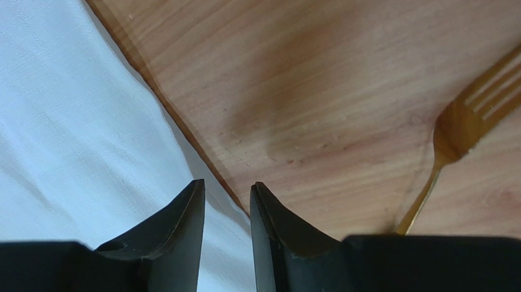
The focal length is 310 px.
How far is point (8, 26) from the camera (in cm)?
16.2
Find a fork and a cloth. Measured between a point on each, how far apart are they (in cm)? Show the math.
Fork: pixel (505, 86), depth ≈ 11.7 cm
Cloth: pixel (61, 152), depth ≈ 20.1 cm
Difference across the image ≈ 21.6 cm
Depth difference = 20.1 − 11.7 = 8.4 cm
Straight-line distance = √(difference across the image² + depth difference²) = √(21.6² + 8.4²) = 23.2 cm
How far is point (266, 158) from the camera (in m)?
0.163
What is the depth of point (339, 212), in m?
0.169
